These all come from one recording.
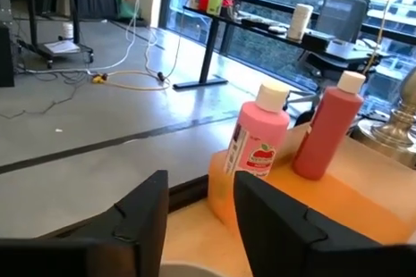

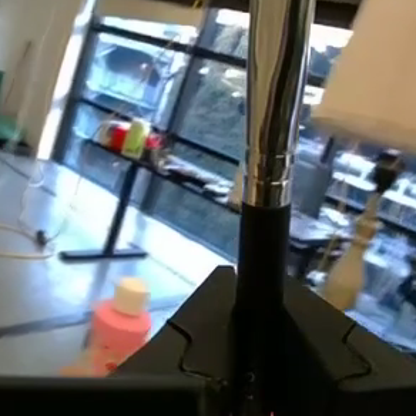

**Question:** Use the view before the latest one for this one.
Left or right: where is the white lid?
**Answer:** right

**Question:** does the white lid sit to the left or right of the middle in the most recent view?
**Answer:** left

